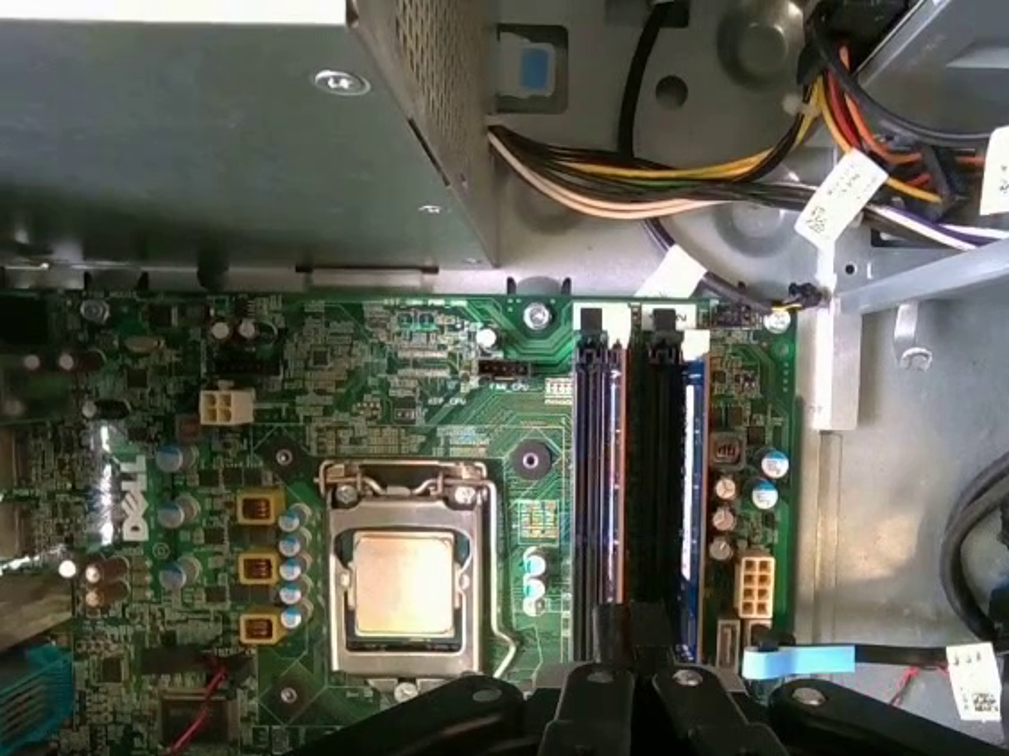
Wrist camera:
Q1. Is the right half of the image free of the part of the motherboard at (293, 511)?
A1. yes

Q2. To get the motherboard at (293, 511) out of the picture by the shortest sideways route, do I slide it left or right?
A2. left

